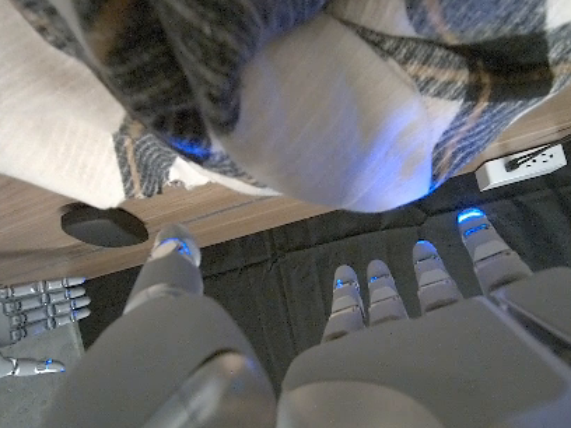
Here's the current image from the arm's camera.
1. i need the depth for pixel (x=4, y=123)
approx. 147 millimetres
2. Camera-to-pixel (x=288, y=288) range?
approx. 878 millimetres
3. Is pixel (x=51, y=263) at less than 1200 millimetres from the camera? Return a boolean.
true
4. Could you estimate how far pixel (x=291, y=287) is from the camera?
approx. 875 millimetres
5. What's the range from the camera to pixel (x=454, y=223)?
approx. 753 millimetres
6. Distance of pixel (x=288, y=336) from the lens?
approx. 874 millimetres
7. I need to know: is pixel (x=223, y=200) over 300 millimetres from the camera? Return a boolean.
true
